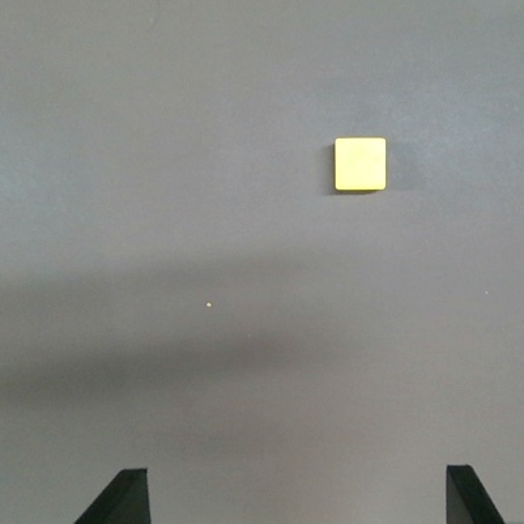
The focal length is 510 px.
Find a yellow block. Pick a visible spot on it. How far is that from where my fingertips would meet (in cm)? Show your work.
Where the fingertips would meet: pixel (297, 476), depth ≈ 16.4 cm
Yellow block: pixel (358, 156), depth ≈ 50.1 cm
Ahead = object depth - fingertip depth = 50.1 - 16.4 = 33.7 cm
Right of the fingertips ≈ 3.8 cm
Down from the fingertips ≈ -19.4 cm
Total distance = √(ahead² + right² + down²) = √(33.7² + 3.8² + (-19.4)²) = 39.1 cm
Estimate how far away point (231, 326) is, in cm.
57.3
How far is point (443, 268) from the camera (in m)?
0.557
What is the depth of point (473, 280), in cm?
55.9
